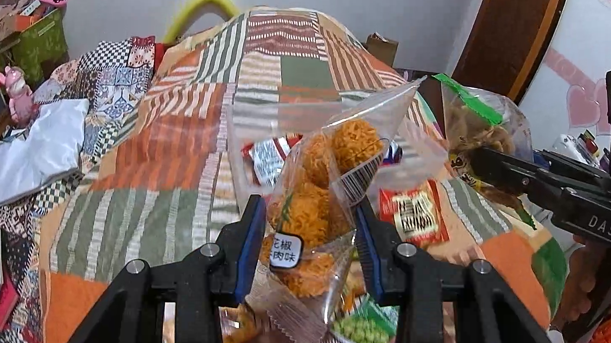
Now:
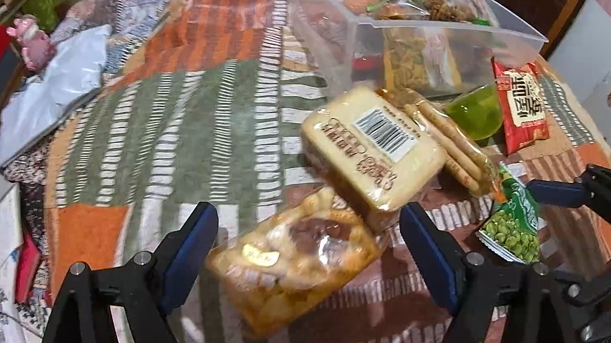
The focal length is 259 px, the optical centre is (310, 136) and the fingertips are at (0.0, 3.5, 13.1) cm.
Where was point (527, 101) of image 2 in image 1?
[415, 219]
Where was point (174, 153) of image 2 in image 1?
[137, 254]
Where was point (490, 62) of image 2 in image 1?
[379, 191]
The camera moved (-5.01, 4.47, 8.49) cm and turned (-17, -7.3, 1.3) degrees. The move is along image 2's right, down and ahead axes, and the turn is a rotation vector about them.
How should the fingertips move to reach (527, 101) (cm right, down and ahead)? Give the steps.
Same point in image 1: (415, 219)
Lens distortion: too large to triangulate
Depth by eye ≈ 17.7 cm
Right of the camera ≈ 20.4 cm
Down from the camera ≈ -3.3 cm
From the fingertips = (right, down, depth) - fingertips = (20.4, -3.3, 17.7) - (0.0, 3.5, 13.1) = (20.4, -6.8, 4.6) cm
Between the fingers? no
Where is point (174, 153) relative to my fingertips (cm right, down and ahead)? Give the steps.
Same point in image 1: (137, 254)
Lens distortion: too large to triangulate
Depth by eye ≈ 15.3 cm
Right of the camera ≈ -8.9 cm
Down from the camera ≈ 1.1 cm
From the fingertips = (right, down, depth) - fingertips = (-8.9, 1.1, 15.3) - (0.0, 3.5, 13.1) = (-8.9, -2.4, 2.2) cm
Between the fingers? no
